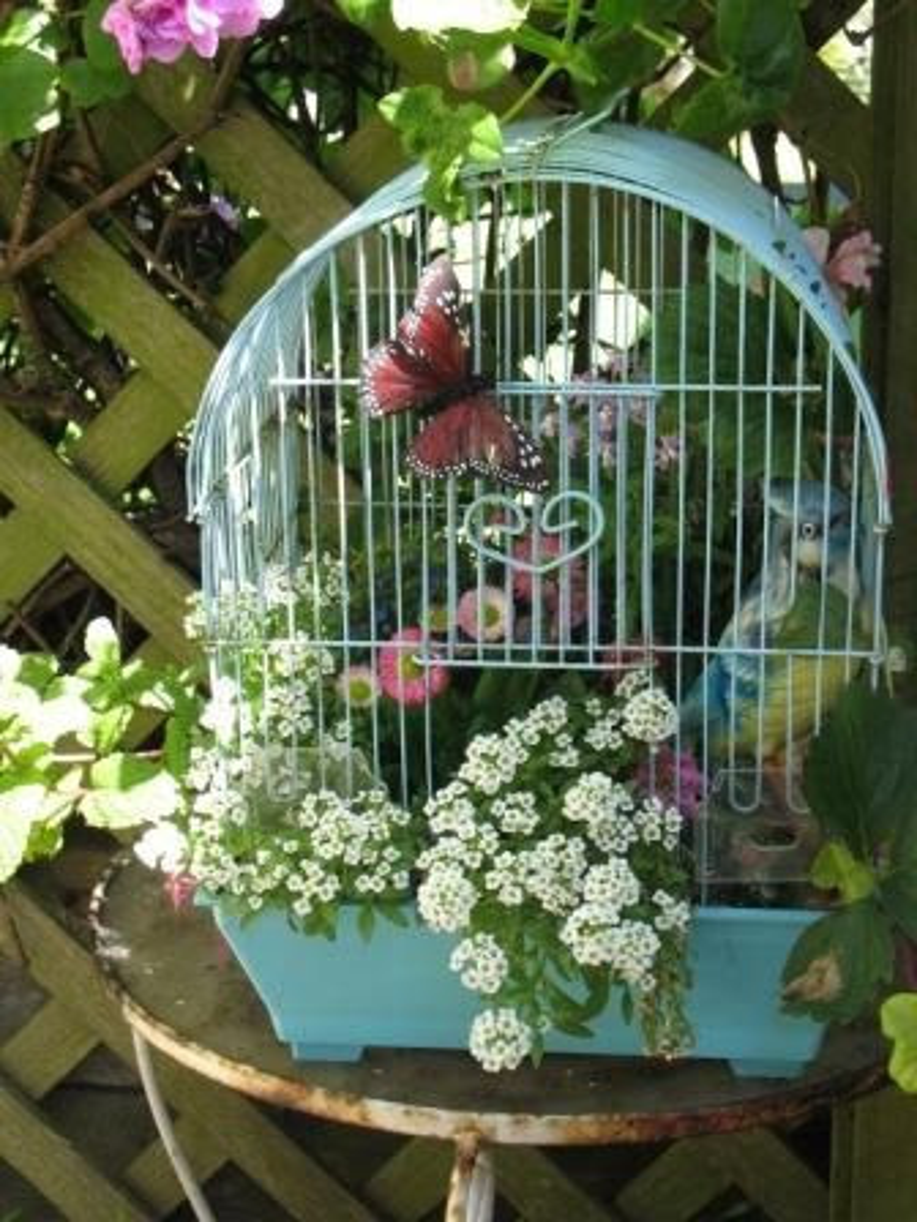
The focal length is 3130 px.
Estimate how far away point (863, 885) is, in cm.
129.0
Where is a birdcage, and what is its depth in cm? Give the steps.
Pixel: (547, 478)
Edges: (203, 576), (863, 385)
Span in pixels = √((863 − 203)² + (576 − 385)²) = 687 px
Actual span ≈ 30.3 cm
Distance from the camera = focal length × actual span ÷ span in pixels = 3130 × 30.3 ÷ 687 = 138.0 cm
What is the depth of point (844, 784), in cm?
130.6
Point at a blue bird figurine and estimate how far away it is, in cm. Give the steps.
Pixel: (784, 626)
Edges: (730, 759), (839, 492)
Span in pixels = √((839 − 730)² + (759 − 492)²) = 288 px
Actual span ≈ 12.5 cm
Distance from the camera = focal length × actual span ÷ span in pixels = 3130 × 12.5 ÷ 288 = 135.9 cm
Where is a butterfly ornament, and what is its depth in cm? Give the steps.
Pixel: (446, 394)
Edges: (405, 315), (514, 486)
Span in pixels = √((514 − 405)² + (486 − 315)²) = 203 px
Actual span ≈ 8.4 cm
Distance from the camera = focal length × actual span ÷ span in pixels = 3130 × 8.4 ÷ 203 = 129.5 cm
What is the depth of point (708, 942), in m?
1.320
